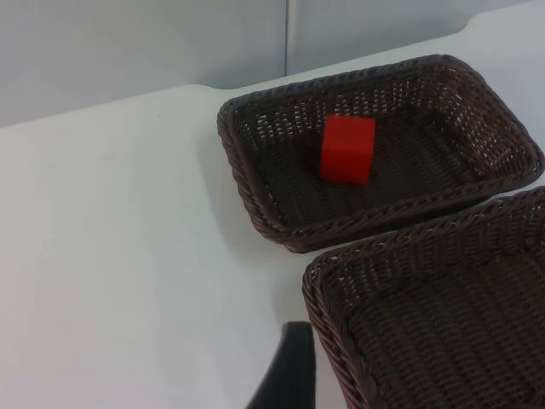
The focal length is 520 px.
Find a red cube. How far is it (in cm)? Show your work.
Pixel: (349, 135)
Endpoints: (345, 182), (350, 116)
Apparent size = sqrt((350 - 345)**2 + (182 - 116)**2) = 66 px
True size ~ 6.8 cm
Depth = focal length * true size / apparent size = 520 * 6.8 / 66 = 53.6 cm
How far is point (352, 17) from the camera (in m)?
0.69
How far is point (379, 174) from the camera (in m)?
0.56
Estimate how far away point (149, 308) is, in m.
0.48
